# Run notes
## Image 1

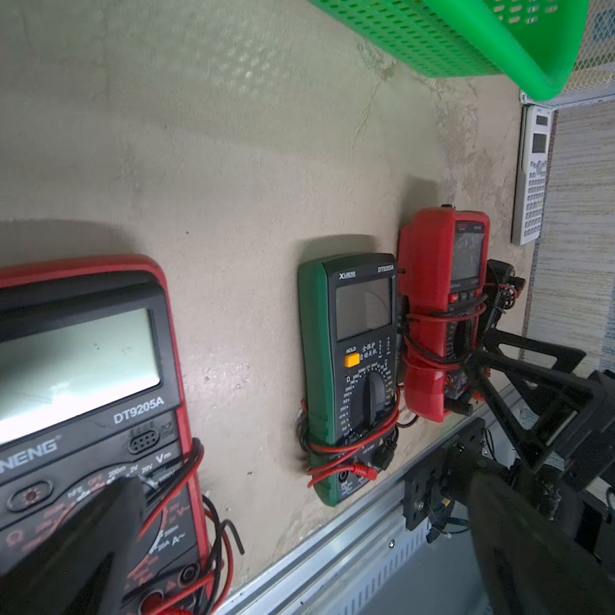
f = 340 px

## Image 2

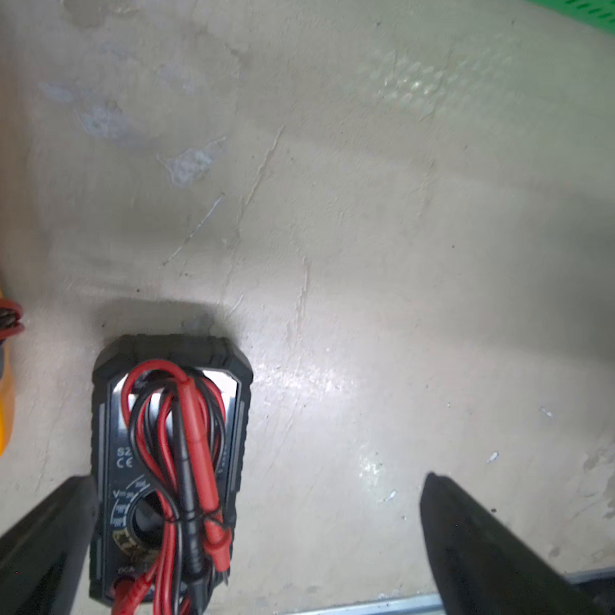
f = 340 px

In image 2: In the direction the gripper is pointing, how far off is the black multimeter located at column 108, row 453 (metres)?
approximately 0.036 m
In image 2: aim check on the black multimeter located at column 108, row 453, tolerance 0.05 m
no
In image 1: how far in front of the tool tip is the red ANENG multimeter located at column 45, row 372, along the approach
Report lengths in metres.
approximately 0.035 m
